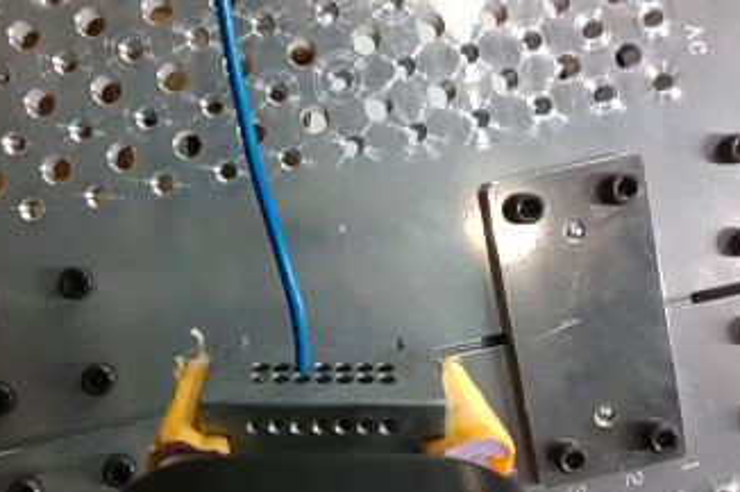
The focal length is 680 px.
[INFO] the black bolted plate - width: 5.1cm
[INFO] the black bolted plate estimated length: 10.1cm
